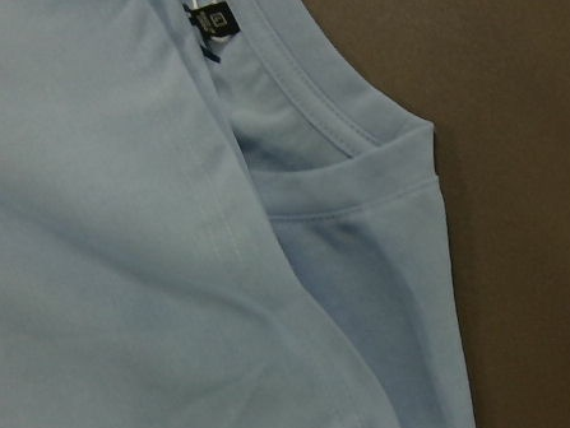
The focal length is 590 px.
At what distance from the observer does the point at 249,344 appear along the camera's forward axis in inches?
8.07

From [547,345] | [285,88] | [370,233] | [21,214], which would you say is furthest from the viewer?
[21,214]

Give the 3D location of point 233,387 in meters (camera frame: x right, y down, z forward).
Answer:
(-0.017, 0.060, 0.204)

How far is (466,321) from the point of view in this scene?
0.19 m

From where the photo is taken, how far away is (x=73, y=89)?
24.6 cm

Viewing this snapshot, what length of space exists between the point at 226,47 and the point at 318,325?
0.366 ft

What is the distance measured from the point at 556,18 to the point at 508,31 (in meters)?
0.02

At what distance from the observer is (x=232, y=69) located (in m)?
0.23

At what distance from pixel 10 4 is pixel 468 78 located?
7.82 inches

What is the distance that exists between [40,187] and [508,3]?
18.9cm

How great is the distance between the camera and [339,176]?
206mm

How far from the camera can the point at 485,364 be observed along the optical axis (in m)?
0.18

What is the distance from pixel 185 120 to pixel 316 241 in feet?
0.23

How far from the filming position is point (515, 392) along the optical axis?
0.18m

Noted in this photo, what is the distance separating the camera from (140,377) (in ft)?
0.70

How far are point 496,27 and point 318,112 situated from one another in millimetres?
68

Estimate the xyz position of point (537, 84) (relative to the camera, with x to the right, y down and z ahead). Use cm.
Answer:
(8.4, -4.3, 19.3)

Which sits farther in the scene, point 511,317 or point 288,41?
point 288,41

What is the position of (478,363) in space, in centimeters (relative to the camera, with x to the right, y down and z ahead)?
(6.1, 4.8, 18.3)

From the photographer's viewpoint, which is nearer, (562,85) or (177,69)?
(562,85)

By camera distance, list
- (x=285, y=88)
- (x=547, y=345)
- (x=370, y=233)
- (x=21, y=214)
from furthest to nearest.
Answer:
(x=21, y=214) > (x=285, y=88) > (x=370, y=233) > (x=547, y=345)

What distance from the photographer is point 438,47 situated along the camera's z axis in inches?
8.09

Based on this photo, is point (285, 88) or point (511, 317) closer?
point (511, 317)
